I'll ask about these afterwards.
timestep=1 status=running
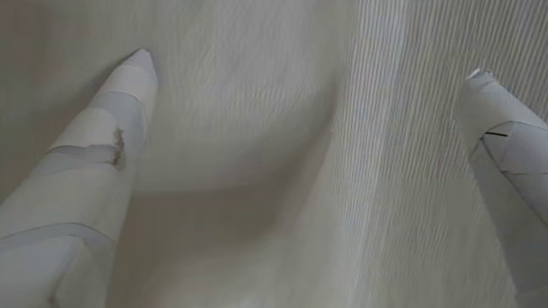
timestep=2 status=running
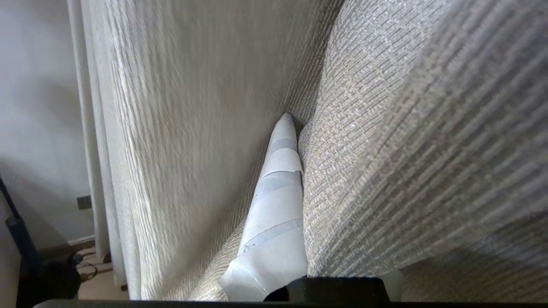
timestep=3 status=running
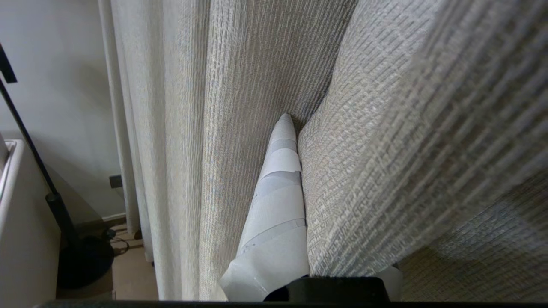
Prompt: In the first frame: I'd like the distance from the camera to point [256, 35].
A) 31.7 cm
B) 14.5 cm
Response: B) 14.5 cm

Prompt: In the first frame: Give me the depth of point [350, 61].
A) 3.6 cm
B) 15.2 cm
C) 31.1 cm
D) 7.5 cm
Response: B) 15.2 cm

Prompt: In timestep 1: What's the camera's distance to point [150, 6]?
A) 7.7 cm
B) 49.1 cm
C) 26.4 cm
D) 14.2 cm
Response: D) 14.2 cm

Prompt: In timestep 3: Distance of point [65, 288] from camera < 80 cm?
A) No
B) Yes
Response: A) No

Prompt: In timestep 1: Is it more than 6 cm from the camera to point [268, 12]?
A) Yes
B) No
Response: A) Yes

